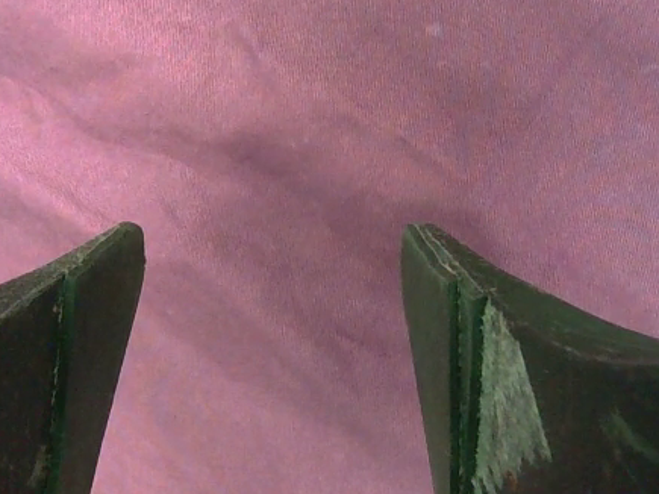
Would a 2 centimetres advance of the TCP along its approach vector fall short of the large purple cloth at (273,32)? yes
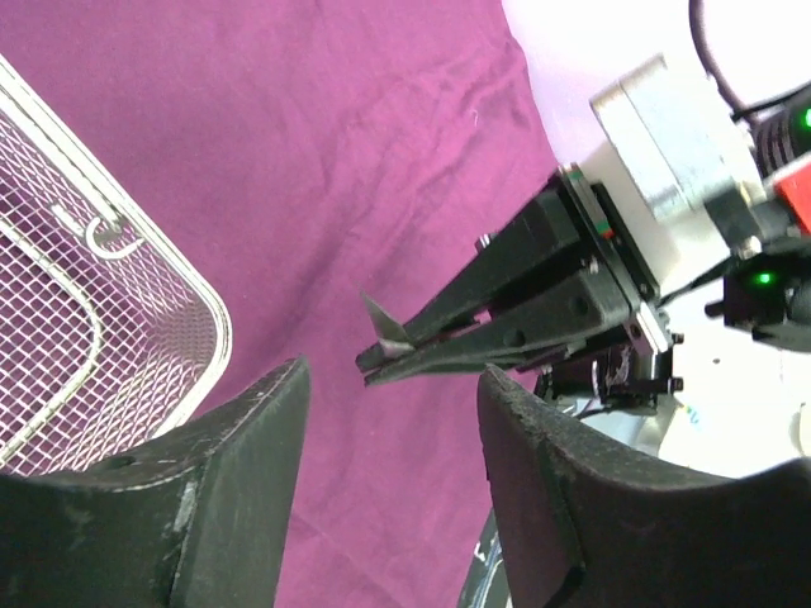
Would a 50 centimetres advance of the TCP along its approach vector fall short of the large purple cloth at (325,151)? no
